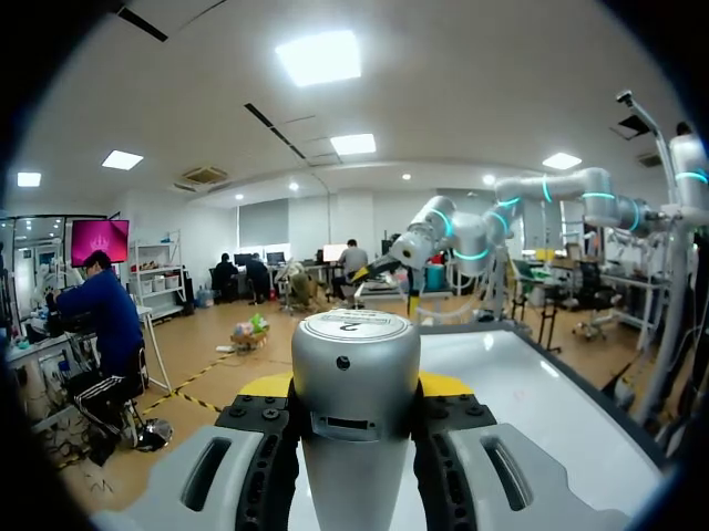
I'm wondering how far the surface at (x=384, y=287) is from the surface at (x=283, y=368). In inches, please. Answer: 48.7 in
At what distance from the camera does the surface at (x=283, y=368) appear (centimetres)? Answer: 200.4 cm
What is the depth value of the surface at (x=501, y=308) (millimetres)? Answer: 2123 mm
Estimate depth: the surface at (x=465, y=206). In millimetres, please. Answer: 4673 mm
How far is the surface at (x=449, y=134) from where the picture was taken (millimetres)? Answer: 2685 mm
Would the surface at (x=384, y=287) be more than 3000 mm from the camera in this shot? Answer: no
